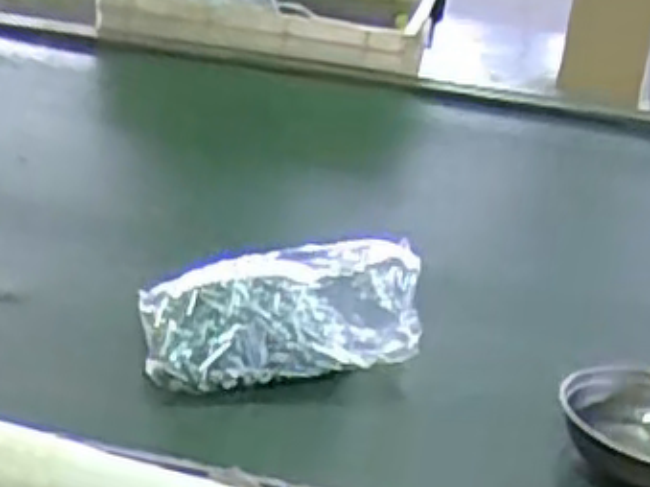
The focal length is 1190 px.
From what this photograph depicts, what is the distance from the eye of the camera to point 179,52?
2.14 m

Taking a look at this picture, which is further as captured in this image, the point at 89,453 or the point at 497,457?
the point at 497,457

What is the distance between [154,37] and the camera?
2.12m

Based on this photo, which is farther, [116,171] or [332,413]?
[116,171]

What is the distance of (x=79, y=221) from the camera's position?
1.43 m

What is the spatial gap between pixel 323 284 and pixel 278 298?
52mm

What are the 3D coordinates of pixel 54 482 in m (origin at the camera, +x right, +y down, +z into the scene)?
(-0.210, 0.185, 0.911)

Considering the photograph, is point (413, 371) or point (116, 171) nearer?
point (413, 371)

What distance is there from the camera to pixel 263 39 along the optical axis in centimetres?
222.9

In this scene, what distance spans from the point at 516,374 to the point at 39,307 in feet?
1.57

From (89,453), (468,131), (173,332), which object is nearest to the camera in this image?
(89,453)

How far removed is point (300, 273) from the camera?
114.9 cm

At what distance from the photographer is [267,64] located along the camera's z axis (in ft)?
7.11

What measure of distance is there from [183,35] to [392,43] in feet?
1.29

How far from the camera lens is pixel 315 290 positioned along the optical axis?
1154 millimetres

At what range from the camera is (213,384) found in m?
1.08

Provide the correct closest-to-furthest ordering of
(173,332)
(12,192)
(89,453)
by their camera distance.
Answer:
(89,453) < (173,332) < (12,192)

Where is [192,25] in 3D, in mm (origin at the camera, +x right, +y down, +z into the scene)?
(-246, -403, 2221)

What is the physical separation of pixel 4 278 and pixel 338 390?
1.197 ft

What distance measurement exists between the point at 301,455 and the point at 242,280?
0.18 metres

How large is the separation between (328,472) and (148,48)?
1.16m

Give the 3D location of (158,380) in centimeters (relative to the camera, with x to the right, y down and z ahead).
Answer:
(-15.2, 12.5, 107.4)

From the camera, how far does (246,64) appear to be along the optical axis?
2.15m
